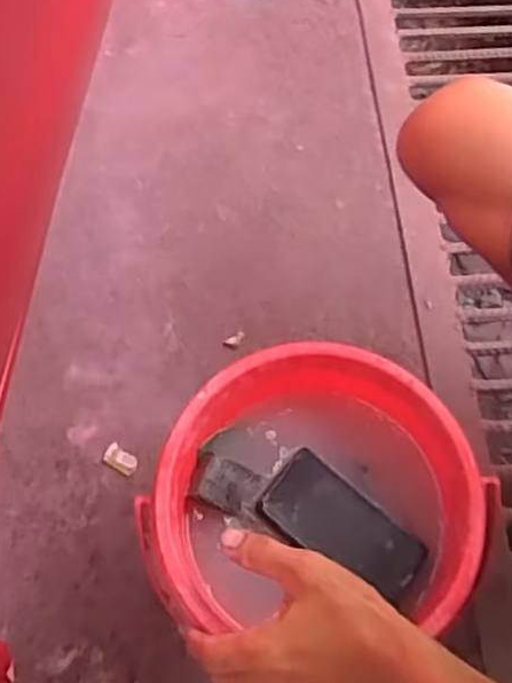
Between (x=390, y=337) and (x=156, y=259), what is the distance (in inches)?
12.16

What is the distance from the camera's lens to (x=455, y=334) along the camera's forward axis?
34.37 inches

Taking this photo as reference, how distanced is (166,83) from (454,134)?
59.7cm

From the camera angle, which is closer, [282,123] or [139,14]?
[282,123]

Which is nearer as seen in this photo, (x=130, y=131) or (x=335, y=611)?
(x=335, y=611)

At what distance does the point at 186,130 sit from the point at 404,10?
41.7 centimetres

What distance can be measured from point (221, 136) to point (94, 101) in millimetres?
204

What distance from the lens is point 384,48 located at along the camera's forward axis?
1069 mm

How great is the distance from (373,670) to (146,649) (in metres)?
0.348

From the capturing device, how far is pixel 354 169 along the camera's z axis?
3.182ft

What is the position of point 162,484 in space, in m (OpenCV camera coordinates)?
(-0.072, 0.106, 0.584)

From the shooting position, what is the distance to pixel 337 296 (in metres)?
0.903

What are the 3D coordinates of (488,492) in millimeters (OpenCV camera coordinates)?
(178, 111, 577)

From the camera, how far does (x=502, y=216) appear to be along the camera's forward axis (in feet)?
1.923

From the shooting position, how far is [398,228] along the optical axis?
936mm

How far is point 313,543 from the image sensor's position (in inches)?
24.01

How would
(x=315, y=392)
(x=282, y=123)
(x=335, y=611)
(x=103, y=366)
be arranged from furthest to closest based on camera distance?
(x=282, y=123) → (x=103, y=366) → (x=315, y=392) → (x=335, y=611)

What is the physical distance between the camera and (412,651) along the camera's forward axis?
0.470 m

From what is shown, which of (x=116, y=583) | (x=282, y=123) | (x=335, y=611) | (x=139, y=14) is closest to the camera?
(x=335, y=611)

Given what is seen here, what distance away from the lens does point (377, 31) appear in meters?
1.087

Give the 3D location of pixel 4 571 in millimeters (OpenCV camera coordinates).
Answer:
(-257, 230, 786)

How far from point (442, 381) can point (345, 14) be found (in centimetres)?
62.1

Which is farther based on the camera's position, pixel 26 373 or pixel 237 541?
pixel 26 373
